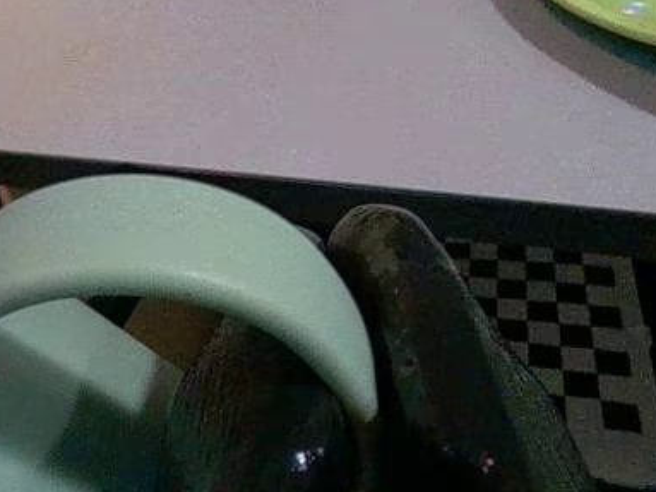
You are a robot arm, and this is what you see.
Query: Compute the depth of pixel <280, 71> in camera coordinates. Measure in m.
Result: Looks like 0.255 meters.
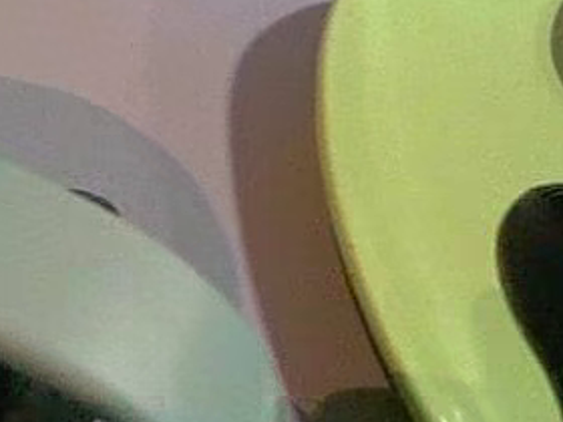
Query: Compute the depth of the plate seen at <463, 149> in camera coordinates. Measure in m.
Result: Looks like 0.168 meters.
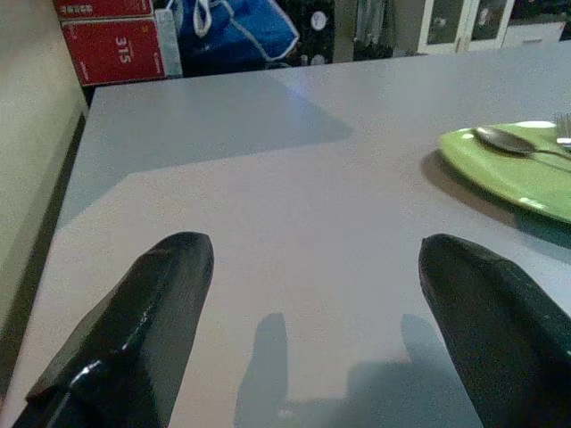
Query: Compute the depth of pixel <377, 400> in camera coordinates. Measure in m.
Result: Looks like 0.160 meters.
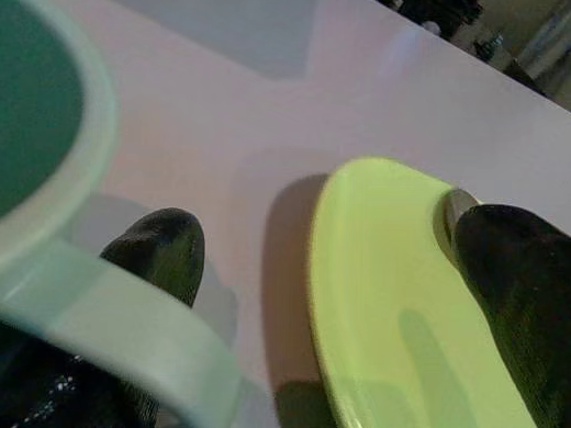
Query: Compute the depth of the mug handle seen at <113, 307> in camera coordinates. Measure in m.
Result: Looks like 0.063 meters.
